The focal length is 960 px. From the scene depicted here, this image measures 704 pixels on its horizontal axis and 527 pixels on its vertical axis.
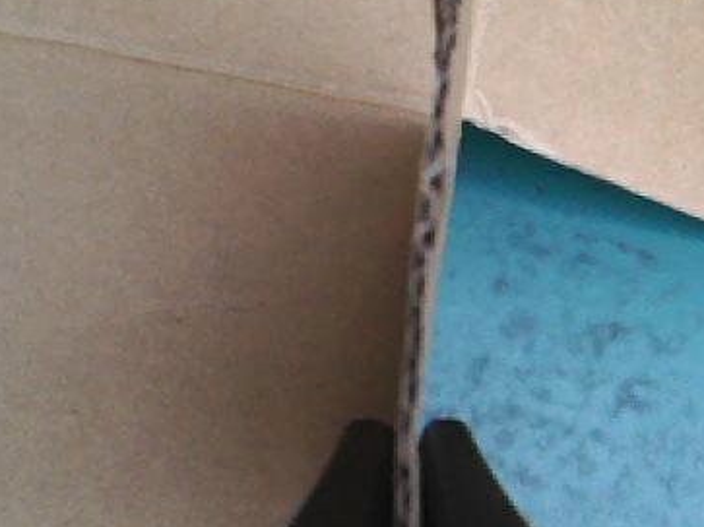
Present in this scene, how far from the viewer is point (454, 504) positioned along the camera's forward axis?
0.314 feet

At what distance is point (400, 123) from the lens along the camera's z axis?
0.684ft

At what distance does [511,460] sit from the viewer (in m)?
0.214

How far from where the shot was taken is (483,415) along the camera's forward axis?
21.3cm

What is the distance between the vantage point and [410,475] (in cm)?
10.5

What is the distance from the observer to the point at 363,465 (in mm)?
104

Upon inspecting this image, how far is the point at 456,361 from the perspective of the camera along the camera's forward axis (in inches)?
8.35

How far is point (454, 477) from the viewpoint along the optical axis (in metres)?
0.102

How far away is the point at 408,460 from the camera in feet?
0.348
